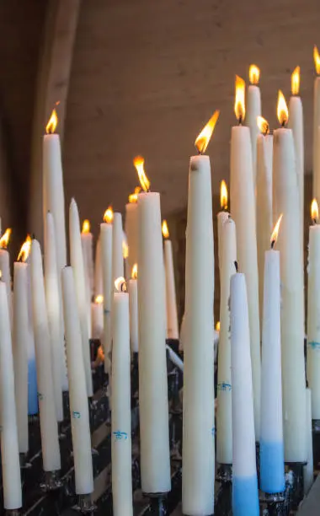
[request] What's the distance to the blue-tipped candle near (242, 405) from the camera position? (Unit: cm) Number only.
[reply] 118
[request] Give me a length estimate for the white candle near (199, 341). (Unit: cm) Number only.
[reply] 37
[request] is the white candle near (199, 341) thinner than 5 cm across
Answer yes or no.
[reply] yes
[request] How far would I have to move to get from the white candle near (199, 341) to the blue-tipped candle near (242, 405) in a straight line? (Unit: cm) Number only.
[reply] 7
